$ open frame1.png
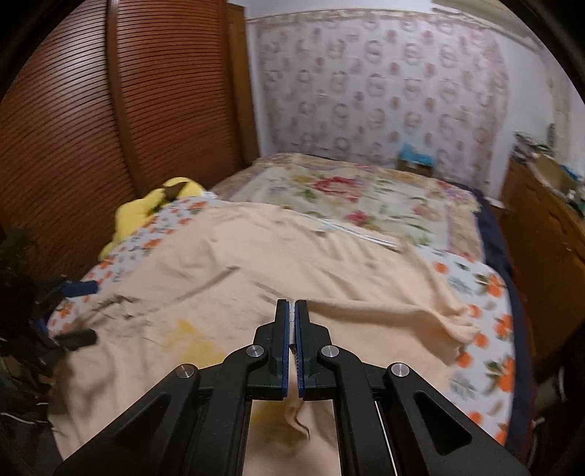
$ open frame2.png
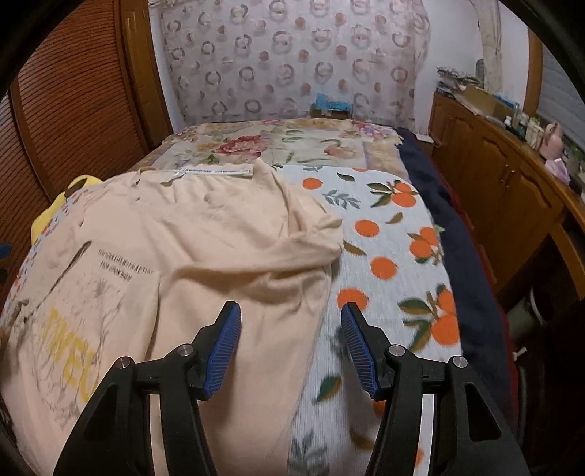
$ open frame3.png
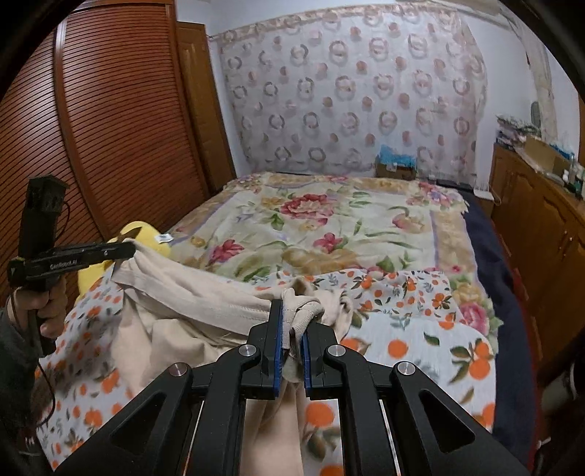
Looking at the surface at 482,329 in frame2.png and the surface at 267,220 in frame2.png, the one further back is the surface at 482,329 in frame2.png.
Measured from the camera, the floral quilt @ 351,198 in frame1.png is 1.01 meters away.
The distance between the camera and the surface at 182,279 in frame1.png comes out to 0.30 meters.
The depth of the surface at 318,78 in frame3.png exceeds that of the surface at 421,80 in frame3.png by 0.29 meters.
